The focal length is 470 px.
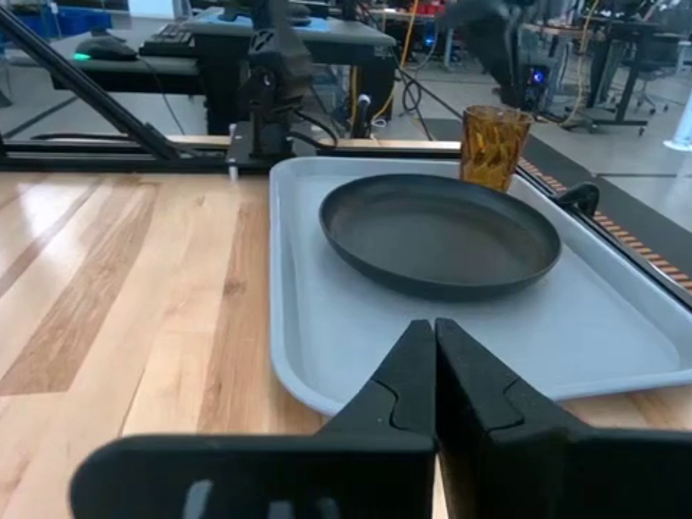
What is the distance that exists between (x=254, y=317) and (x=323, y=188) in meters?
0.282

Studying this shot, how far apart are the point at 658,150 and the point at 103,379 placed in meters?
4.517

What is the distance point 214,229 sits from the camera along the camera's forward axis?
20.14 inches

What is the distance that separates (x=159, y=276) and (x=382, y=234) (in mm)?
224

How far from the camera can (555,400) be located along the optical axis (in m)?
0.285

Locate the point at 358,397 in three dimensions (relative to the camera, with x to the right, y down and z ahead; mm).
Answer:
(2, 19, 66)

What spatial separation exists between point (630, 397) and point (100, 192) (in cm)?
60.1

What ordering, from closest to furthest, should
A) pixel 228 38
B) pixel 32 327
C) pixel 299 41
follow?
1. pixel 32 327
2. pixel 299 41
3. pixel 228 38

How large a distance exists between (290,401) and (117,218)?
0.341 metres

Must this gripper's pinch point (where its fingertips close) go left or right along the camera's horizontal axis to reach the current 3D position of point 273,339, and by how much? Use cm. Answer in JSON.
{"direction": "left", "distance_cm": 6.7}

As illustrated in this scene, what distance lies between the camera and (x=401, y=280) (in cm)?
39.2

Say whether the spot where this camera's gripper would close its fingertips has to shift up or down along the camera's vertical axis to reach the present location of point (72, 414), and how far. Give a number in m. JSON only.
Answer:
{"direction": "down", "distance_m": 0.075}

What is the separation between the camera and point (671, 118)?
4.602 meters

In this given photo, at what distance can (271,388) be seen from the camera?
1.029 ft

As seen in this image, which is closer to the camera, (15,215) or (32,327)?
(32,327)

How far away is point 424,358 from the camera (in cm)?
8.1

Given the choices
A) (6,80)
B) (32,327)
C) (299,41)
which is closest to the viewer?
(32,327)

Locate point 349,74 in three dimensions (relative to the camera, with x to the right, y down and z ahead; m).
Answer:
(0.013, -0.518, 1.310)

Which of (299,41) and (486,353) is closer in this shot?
(486,353)

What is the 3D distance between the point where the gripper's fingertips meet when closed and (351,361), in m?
0.240

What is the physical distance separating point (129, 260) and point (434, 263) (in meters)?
0.292

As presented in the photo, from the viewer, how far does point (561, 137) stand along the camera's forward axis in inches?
156.71

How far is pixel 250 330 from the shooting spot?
36.5 cm

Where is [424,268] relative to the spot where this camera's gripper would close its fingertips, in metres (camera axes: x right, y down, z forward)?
(0.058, -0.010, 0.337)

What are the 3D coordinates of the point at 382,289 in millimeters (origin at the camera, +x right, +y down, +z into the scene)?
(34, 27, 419)

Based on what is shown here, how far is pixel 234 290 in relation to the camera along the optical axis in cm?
41.2
